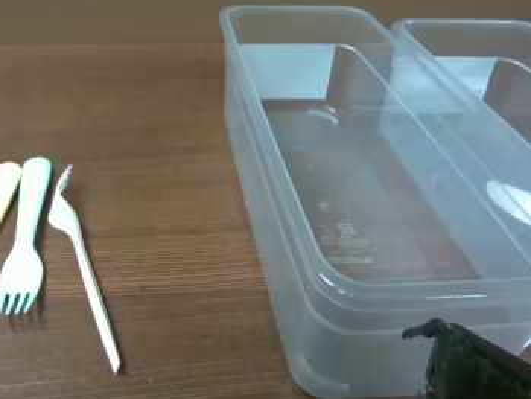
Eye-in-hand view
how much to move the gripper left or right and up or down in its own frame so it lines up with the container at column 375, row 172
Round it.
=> 0.15 metres right, 0.11 metres down
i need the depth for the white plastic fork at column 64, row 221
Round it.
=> about 0.34 metres
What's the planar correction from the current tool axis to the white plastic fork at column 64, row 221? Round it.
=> 0.09 metres left, 0.11 metres down
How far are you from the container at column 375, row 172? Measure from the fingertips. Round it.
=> about 0.35 metres
